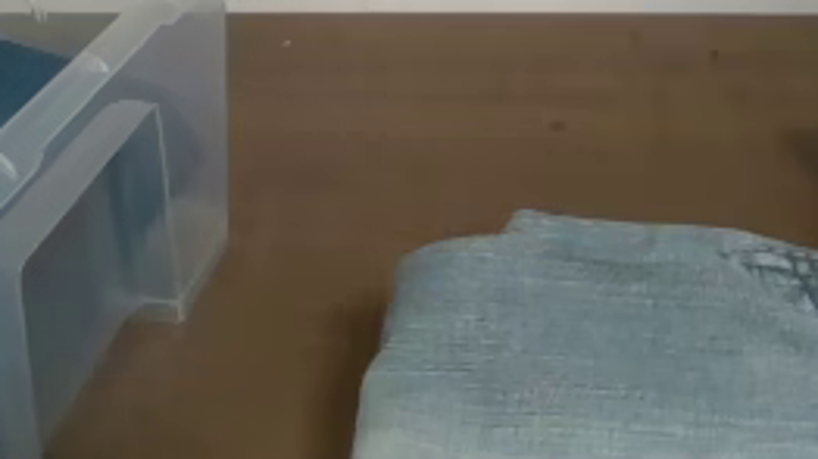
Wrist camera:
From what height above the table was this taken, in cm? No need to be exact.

About 25 centimeters.

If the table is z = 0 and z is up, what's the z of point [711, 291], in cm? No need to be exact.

About 6 centimeters.

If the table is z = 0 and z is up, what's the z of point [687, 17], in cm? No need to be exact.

About 0 centimeters.

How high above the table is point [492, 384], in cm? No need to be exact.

About 5 centimeters.

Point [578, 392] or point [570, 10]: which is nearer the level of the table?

Point [570, 10].

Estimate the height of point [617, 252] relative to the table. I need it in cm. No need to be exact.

About 7 centimeters.

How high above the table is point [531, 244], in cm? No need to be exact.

About 7 centimeters.

